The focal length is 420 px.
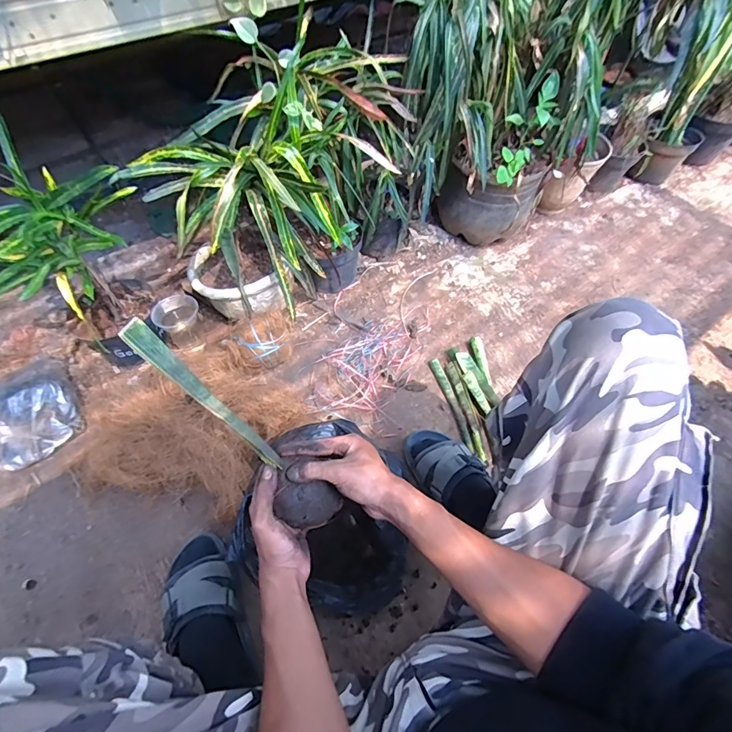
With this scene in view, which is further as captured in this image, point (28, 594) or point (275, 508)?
point (28, 594)

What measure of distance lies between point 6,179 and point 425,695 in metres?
0.863

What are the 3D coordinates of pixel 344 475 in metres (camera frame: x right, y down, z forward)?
(-0.023, 0.113, 0.431)

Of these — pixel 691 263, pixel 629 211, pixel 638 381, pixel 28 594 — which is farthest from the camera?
pixel 629 211

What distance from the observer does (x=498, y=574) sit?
35.9 cm

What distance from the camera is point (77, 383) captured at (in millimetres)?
847

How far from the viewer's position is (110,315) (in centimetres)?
83.7

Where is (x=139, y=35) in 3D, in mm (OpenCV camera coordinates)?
(-334, -488, 616)

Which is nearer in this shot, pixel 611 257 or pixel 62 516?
pixel 62 516

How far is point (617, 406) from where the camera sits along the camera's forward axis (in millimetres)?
335

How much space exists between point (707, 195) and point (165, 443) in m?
1.536

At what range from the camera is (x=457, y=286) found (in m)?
1.019

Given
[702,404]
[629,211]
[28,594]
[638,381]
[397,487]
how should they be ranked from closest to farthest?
[638,381]
[397,487]
[28,594]
[702,404]
[629,211]

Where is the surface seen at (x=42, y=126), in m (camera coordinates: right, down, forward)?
(-0.851, -0.631, 1.098)

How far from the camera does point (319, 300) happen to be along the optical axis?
39.00 inches

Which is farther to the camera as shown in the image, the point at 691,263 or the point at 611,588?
the point at 691,263

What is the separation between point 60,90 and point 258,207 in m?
0.784

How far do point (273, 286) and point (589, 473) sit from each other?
26.45 inches

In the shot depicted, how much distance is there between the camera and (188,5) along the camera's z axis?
619 millimetres

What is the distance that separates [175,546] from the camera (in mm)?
715

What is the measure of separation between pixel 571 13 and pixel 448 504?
88.9 cm

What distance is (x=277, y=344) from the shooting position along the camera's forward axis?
82.9 cm

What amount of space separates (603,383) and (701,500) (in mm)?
121
